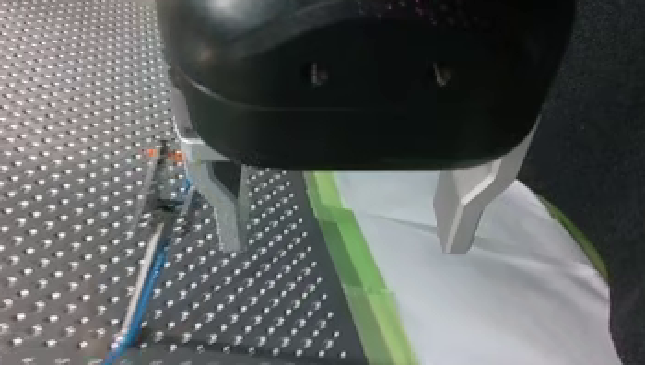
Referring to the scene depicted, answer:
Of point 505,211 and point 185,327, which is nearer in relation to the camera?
point 185,327

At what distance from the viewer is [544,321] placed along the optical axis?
0.620 metres

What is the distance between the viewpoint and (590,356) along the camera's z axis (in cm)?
60.3

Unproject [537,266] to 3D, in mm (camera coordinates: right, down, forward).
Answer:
(270, 106, 714)

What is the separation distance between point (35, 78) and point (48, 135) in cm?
9.7

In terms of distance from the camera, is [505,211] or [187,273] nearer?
[187,273]

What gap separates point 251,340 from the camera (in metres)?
0.425

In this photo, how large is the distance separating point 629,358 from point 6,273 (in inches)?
24.42

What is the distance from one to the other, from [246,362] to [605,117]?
64.3 centimetres

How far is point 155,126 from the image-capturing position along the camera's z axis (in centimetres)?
59.7

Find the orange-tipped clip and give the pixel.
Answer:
(164,153)

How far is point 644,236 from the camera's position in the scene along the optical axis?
70.9 centimetres

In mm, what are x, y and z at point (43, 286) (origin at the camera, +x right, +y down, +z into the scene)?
(-199, 74, 391)

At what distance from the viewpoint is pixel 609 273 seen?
757mm

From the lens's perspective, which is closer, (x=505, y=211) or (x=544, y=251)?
(x=544, y=251)

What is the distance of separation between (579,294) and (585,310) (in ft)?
0.104

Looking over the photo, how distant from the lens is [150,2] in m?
0.834

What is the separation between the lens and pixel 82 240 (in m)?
0.437
